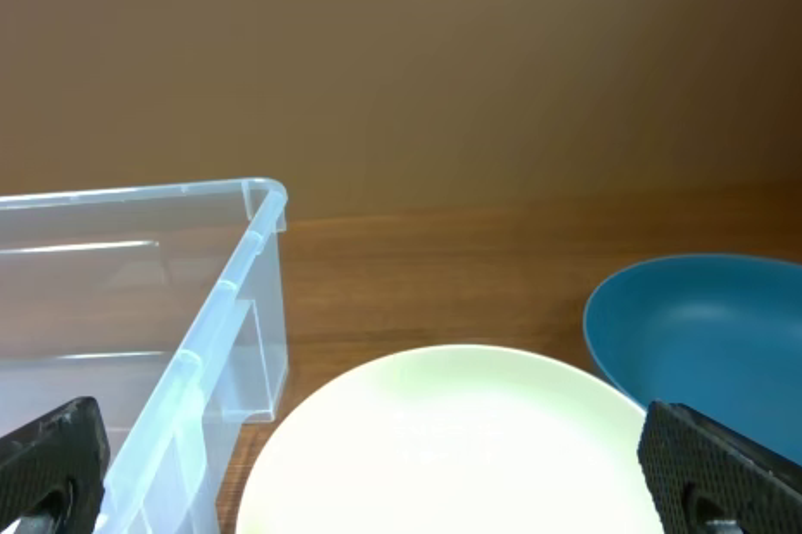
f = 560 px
Is the target, the blue bowl located at (763, 341), left or right of where the fingers are?
Answer: Right.
How much reach is still needed along the approach axis to get level with the blue bowl located at (763, 341)?
Answer: About 24.2 centimetres.
